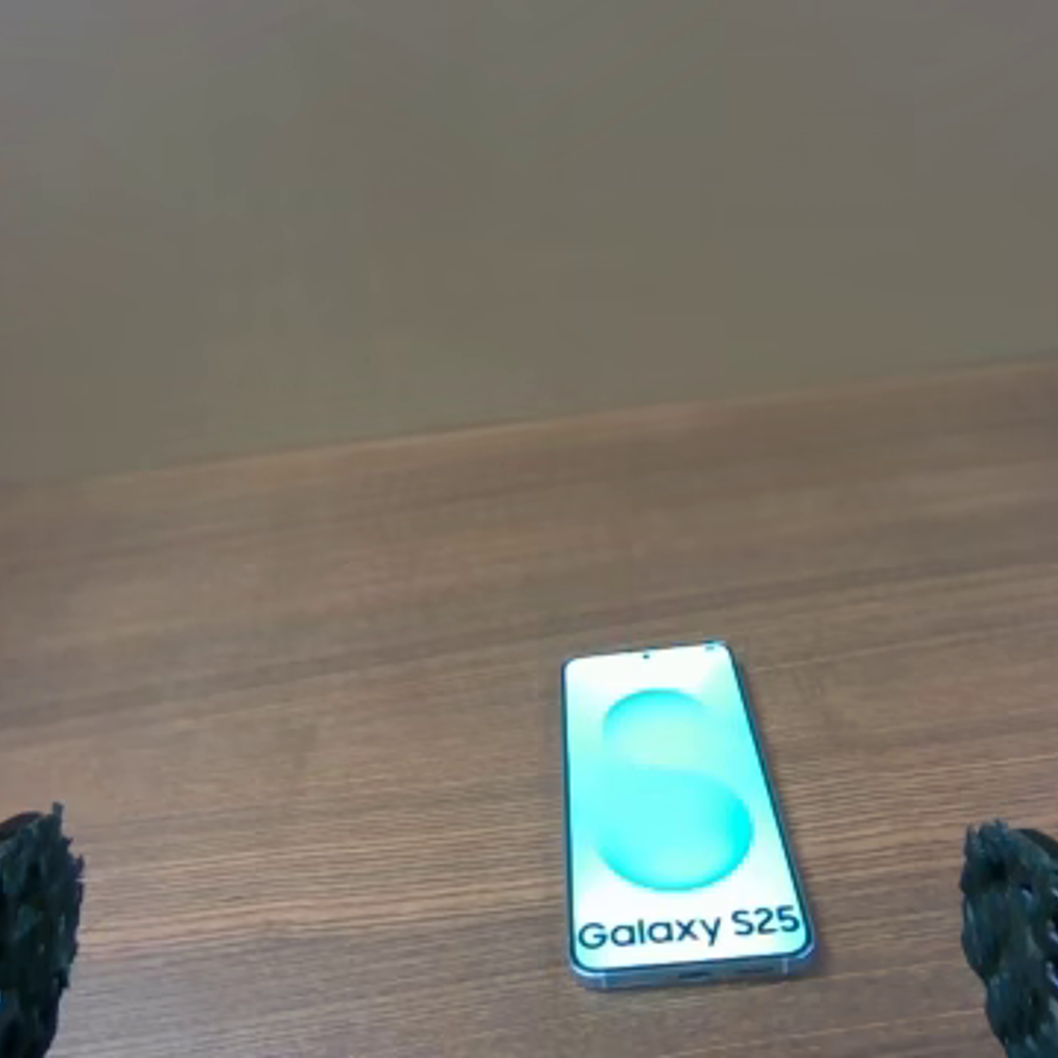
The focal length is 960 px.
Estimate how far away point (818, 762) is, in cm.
33.4
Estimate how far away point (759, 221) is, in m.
0.57
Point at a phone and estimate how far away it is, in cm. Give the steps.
Pixel: (686, 897)
Endpoints: (564, 823), (775, 807)
Span in the image = √((775 − 564)² + (823 − 807)²) = 212 px
Physical span ≈ 6.9 cm
Distance from the camera = focal length × physical span ÷ span in the image = 960 × 6.9 ÷ 212 = 31.2 cm
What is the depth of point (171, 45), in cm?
50.5
